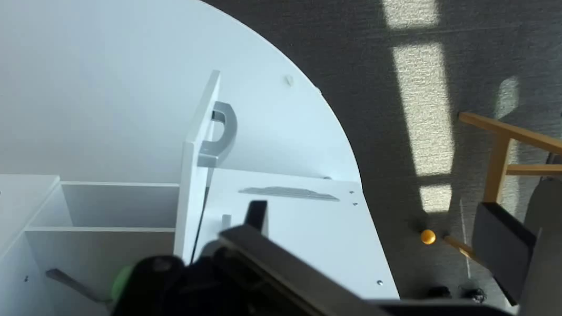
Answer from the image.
Which object has the greater depth, the point at x=513, y=111 or the round white table at x=94, y=76?
=> The point at x=513, y=111.
From where this photo was taken, how far away is the point at x=522, y=39? A rough figure will do.
=> About 1.40 meters.
Estimate depth: the point at x=292, y=184. A rough figure will do.
=> About 0.69 meters.
If you measured from the camera, how much farther would the point at x=400, y=8 be than the point at x=69, y=275? A rough figure will do.
=> About 0.72 meters.
How far is the point at x=270, y=212 located from the round white table at x=94, y=76? A rough figure will do.
=> About 0.36 meters.
